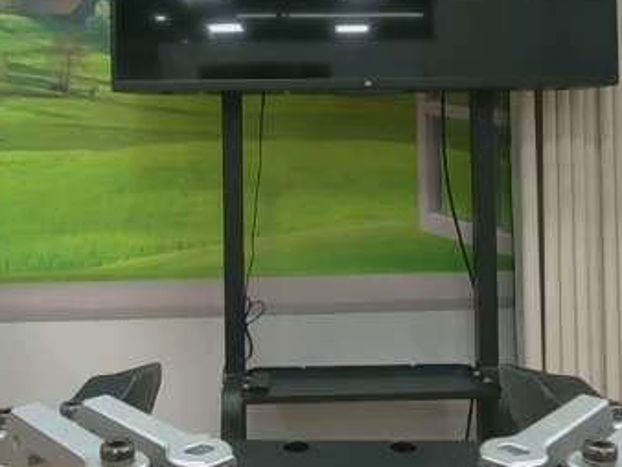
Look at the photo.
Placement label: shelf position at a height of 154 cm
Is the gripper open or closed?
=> It appears to be open.
Camera distance of point (170, 10)? I need it in m.
=> 1.33
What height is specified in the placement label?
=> The specified height is 154 cm.
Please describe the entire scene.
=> A black stand with two uprights and a shelf supports a dark screen that reflects ceiling lights, and cables hang down beside the uprights. Behind it is a wall with a mural of green grassy fields, and pale vertical folds resembling curtains or blinds are at the right. Metallic and black gripper parts appear in the lower left and lower right corners.
At what distance from the camera does the television stand seen at (361, 375) appear? I need it in m.
=> 1.46
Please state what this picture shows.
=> The picture shows a dark screen mounted on a black stand in front of a wall with a green landscape mural, with parts of a gripper visible at the lower edge.
Estimate depth: point (324, 326). I need it in m.
=> 1.61
Tell me the distance from the camera to point (525, 2). I need it in m.
=> 1.37
